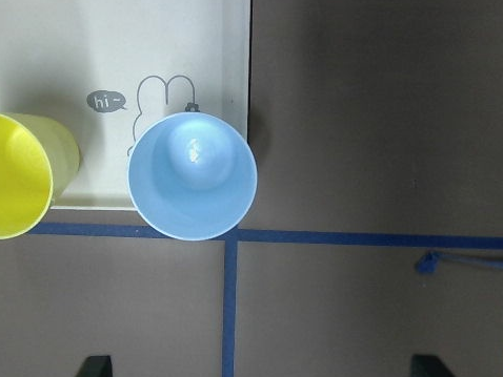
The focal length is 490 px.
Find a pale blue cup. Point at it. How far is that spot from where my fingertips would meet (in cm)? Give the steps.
Where the fingertips would meet: at (265, 364), depth ~ 16.0 cm
Pale blue cup: at (190, 174), depth ~ 37.0 cm
Ahead = object depth - fingertip depth = 37.0 - 16.0 = 21.0 cm
Right of the fingertips ~ -4.0 cm
Down from the fingertips ~ -6.9 cm
Total distance = sqrt(ahead**2 + right**2 + down**2) = sqrt(21.0**2 + (-4.0)**2 + (-6.9)**2) = 22.5 cm
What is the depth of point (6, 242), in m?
0.39
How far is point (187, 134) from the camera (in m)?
0.36
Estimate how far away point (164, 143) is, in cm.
35.5
